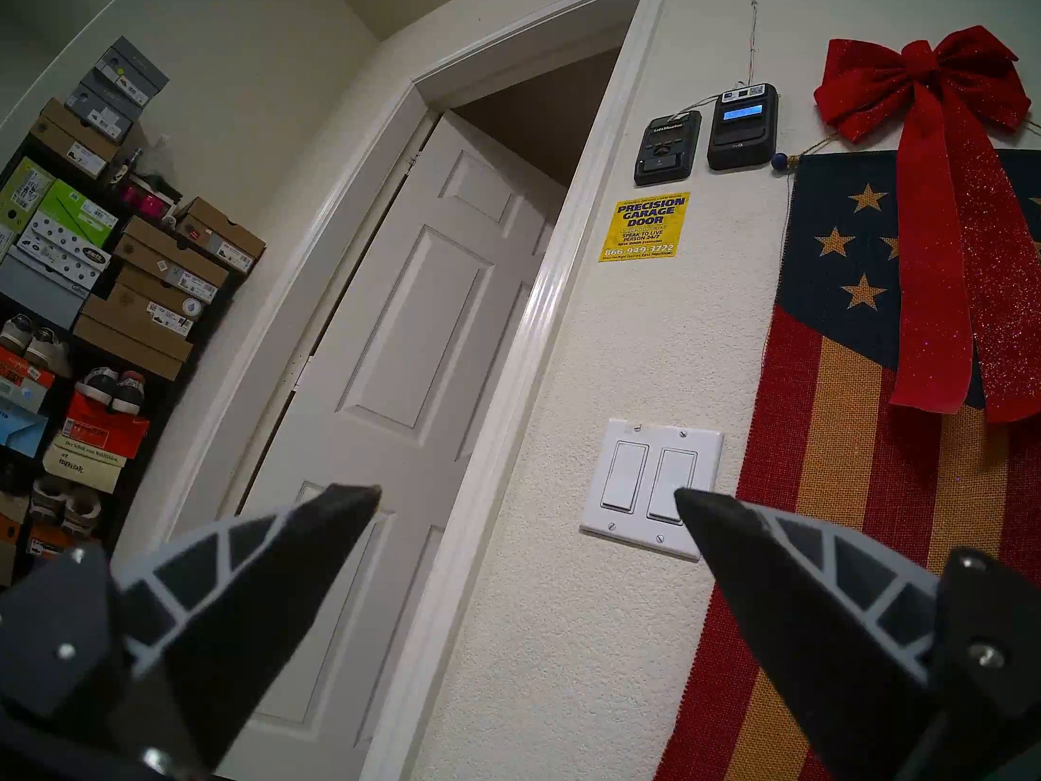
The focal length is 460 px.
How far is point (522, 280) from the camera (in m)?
1.491
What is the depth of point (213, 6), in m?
1.353
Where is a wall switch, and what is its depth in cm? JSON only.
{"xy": [644, 463], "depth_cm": 42.8}
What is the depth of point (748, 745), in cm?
27.9
